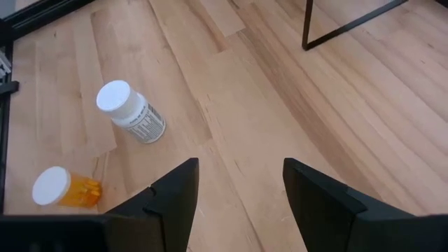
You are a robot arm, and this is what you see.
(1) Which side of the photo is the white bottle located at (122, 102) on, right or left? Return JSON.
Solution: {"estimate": "left"}
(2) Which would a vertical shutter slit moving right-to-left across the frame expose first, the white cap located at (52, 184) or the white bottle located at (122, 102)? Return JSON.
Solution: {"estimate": "the white bottle"}
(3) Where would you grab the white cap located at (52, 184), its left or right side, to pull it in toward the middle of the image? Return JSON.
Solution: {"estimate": "right"}
